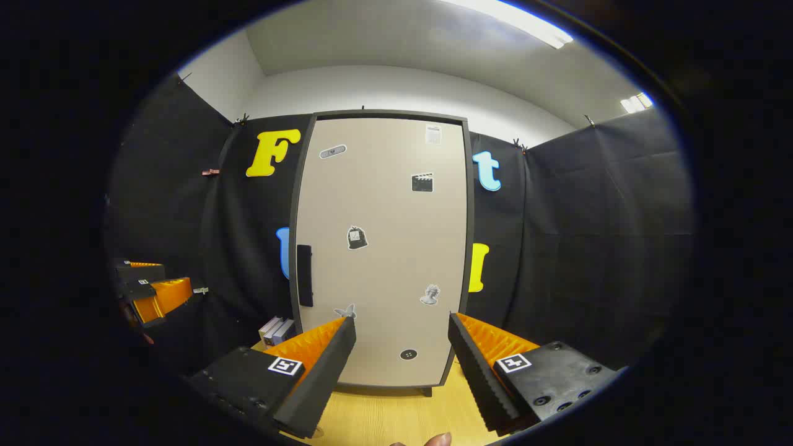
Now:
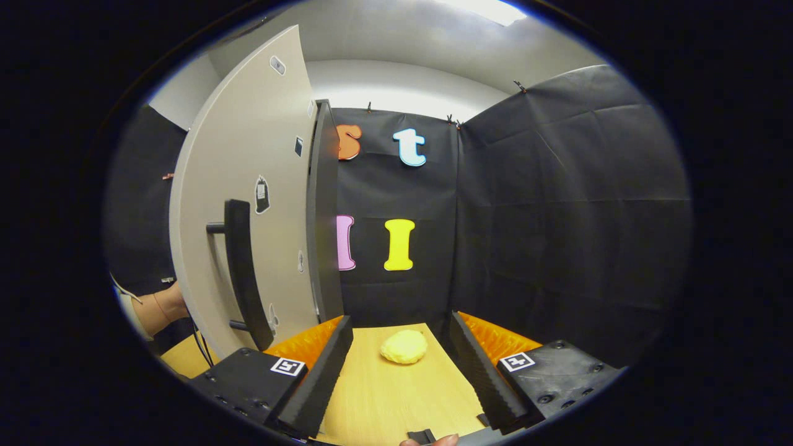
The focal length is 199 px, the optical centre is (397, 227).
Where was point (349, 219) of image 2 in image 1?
hidden
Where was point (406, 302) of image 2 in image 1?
hidden
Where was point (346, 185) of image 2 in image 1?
hidden
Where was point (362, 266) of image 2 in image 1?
hidden
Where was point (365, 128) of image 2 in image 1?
hidden
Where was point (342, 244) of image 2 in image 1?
hidden
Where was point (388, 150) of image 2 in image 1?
hidden
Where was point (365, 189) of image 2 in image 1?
hidden
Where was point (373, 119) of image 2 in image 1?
hidden
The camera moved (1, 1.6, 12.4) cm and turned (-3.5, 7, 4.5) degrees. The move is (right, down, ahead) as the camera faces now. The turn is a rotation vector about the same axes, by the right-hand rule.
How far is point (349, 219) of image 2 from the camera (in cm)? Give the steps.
Match in image 1: hidden, so can't triangulate
Depth by eye ~ 42.3 cm
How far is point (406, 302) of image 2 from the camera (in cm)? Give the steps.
Match in image 1: hidden, so can't triangulate
Depth by eye ~ 45.5 cm
